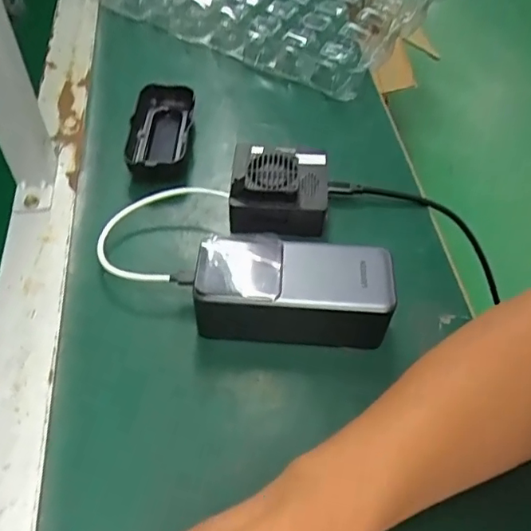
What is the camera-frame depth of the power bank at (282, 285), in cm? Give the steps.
Opposite edges: (192, 283), (396, 297)
True span parallel to the image plane ≈ 13.9 cm
Apparent span = √((396 - 192)² + (297 - 283)²) = 204 px
Focal length ≈ 540 px
Distance = focal length × true span / apparent span = 540 × 13.9 / 204 = 36.8 cm
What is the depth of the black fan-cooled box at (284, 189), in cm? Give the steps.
Opposite edges: (230, 188), (328, 188)
True span parallel to the image plane ≈ 8.0 cm
Apparent span = 328 - 230 = 98 px
Distance = focal length × true span / apparent span = 540 × 8.0 / 98 = 44.1 cm
